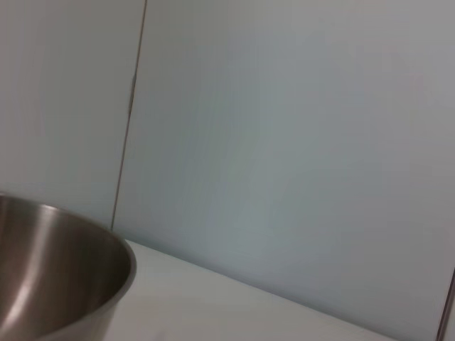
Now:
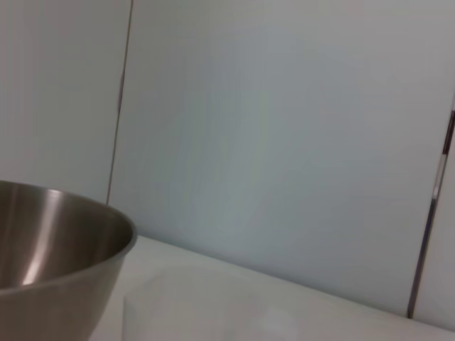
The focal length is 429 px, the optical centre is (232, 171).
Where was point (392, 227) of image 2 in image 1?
[422, 255]
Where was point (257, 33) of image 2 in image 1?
[279, 36]
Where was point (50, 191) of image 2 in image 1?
[45, 207]
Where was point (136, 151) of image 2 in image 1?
[145, 157]
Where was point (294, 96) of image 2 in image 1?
[318, 106]
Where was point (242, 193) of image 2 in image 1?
[256, 208]
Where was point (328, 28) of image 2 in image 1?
[359, 32]
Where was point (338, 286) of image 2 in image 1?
[359, 315]
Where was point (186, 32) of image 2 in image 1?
[203, 32]
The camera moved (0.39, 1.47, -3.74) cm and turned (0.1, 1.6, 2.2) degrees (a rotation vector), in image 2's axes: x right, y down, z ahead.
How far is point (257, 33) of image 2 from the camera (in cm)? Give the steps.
Match in image 1: (279, 36)
Lens distortion: small
Without the rotation = (279, 36) rotated by (-0.1, -1.6, -2.2) degrees = (262, 36)
Disparity in x = 262 - 257 = 5 px, too small to triangulate
Estimated depth ~ 49.5 cm
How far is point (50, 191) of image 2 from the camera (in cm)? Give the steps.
Match in image 1: (45, 207)
Lens distortion: small
Without the rotation = (45, 207) rotated by (-0.1, -1.6, -2.2) degrees = (32, 216)
Disparity in y = 216 - 191 = 25 px
Pixels from centre = 216 - 171 = 45 px
Depth = (focal length * move down - pixels from centre * move ahead) / disparity = (429 * 1.47 - 45 * (-3.74)) / 25 = (630.63 - (-168.3)) / 25 = 798.93 / 25 = 32.0 cm
